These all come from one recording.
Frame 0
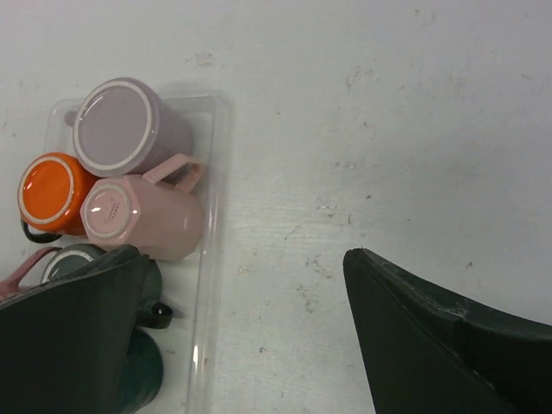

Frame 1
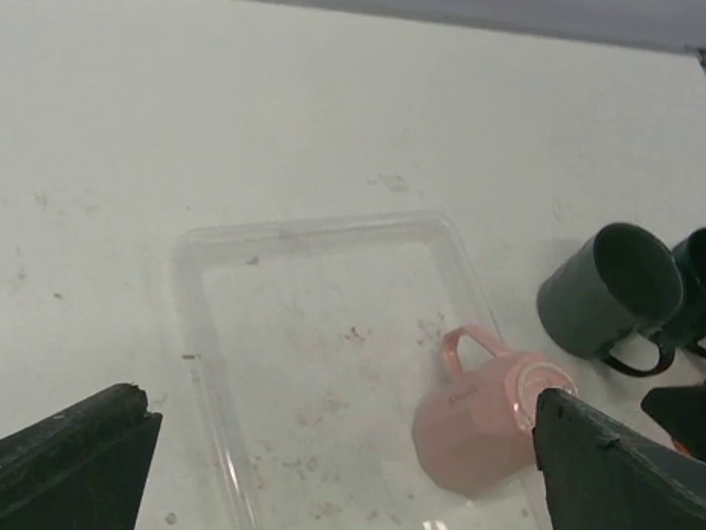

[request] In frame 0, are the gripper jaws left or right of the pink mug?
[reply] Right.
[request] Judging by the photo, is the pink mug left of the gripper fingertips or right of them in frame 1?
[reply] Right.
